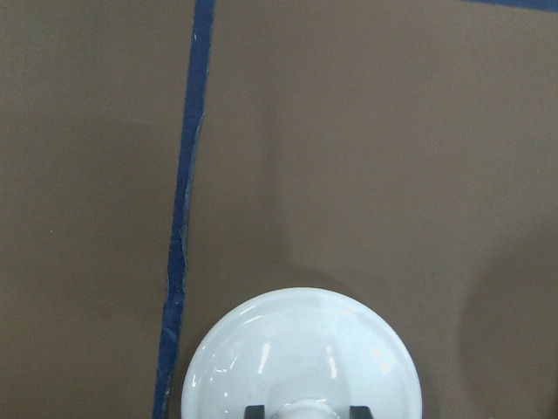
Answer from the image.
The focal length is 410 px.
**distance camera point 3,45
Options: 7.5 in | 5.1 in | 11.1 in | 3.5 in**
7.5 in

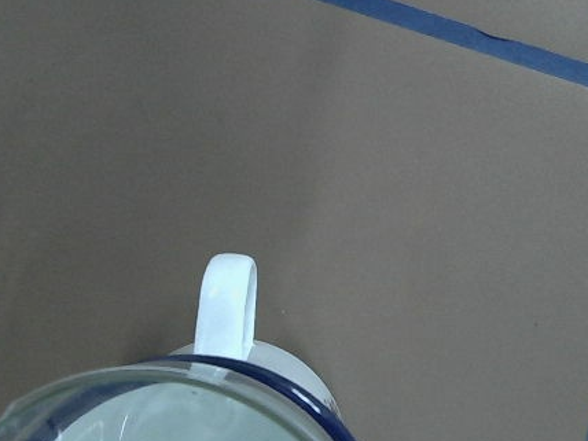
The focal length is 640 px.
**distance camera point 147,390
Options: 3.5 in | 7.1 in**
7.1 in

